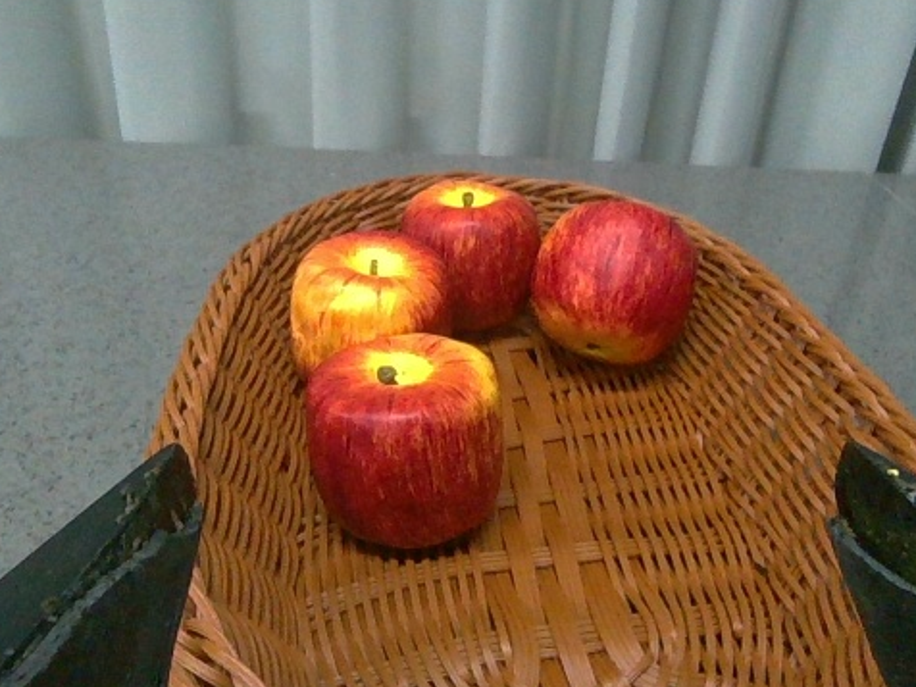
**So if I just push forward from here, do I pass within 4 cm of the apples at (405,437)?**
no

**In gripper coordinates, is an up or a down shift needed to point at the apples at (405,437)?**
Move down.

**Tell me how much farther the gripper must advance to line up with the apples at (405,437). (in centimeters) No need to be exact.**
Estimated 10 cm.

